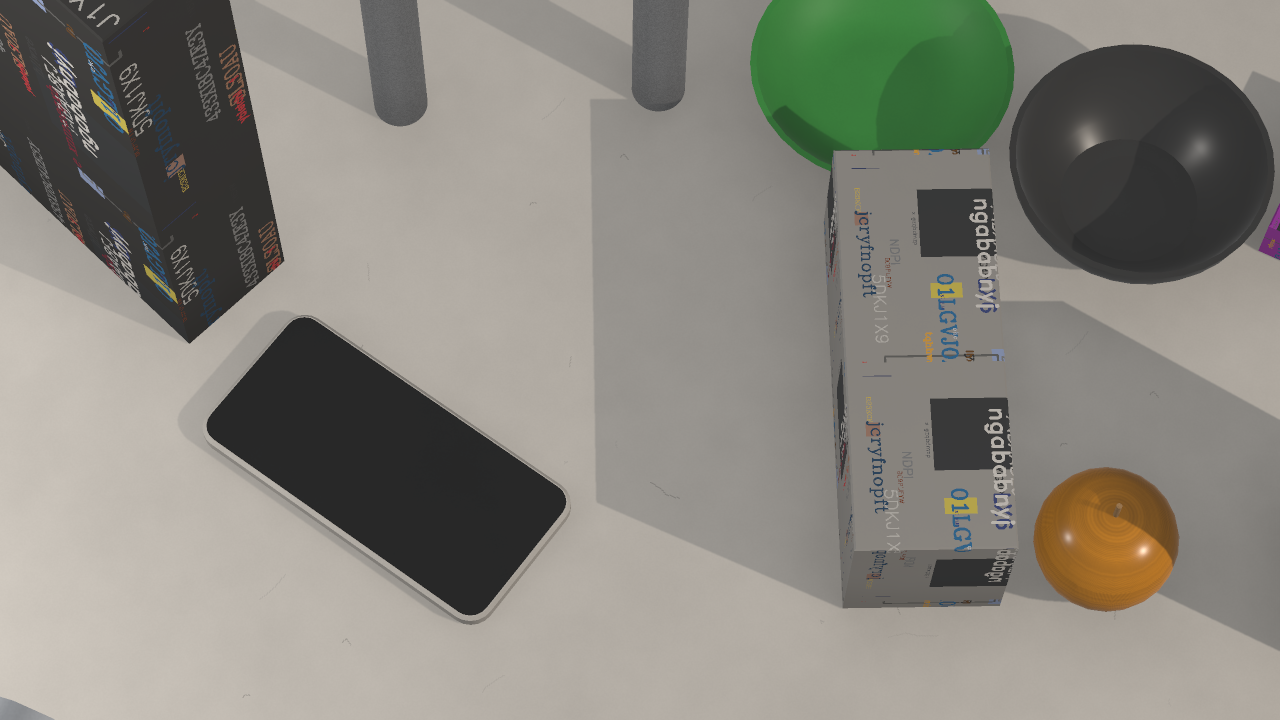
**Question:** If I'm looking through this camera, how far away is the phone near (387, 469)?
1: 0.14 m 2: 0.30 m 3: 0.65 m 4: 1.39 m
**Answer:** 4

**Question:** the depth at the box near (918, 380)?
1: 1.34 m 2: 0.36 m 3: 0.19 m 4: 0.70 m
**Answer:** 1

**Question:** how far away is the bowl near (1141, 163) from the camera in this shot
1: 1.46 m 2: 2.58 m 3: 8.03 m 4: 4.55 m
**Answer:** 1

**Question:** Using depth, how far is the bowl near (1141, 163) from the phone near (387, 469)?
1: 0.38 m 2: 0.64 m
**Answer:** 1

**Question:** Point (229, 239) — depth?
1: 0.67 m 2: 1.38 m 3: 0.96 m
**Answer:** 2

**Question:** What's the camera depth reading for point (1174, 150)?
1: 2.59 m 2: 1.46 m
**Answer:** 2

